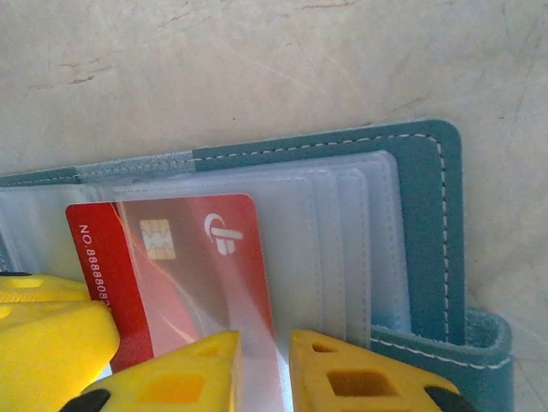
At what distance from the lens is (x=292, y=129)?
0.083 metres

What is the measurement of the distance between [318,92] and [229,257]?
43mm

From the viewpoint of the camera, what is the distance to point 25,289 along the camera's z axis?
0.356ft

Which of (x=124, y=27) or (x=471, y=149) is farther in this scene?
(x=124, y=27)

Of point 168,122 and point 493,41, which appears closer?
point 493,41

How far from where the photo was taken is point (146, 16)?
0.089m

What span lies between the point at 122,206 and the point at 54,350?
3.9 cm

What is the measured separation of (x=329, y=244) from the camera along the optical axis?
0.258 ft

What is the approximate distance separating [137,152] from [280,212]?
0.159 feet

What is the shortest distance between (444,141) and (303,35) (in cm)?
3.5

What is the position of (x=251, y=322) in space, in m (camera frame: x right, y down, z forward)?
(-0.006, 0.029, 0.092)

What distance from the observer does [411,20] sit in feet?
0.225

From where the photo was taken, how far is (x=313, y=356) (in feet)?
0.244

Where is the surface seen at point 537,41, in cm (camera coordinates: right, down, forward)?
(4.4, -2.7, 6.3)

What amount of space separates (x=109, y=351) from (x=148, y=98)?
2.82 inches

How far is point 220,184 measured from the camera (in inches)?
3.34

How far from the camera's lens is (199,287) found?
0.094 m

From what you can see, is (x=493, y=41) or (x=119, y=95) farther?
(x=119, y=95)

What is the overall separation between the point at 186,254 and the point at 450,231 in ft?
0.197

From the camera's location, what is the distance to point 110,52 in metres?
0.096

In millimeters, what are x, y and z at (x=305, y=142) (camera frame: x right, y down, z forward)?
(7, -14, 81)
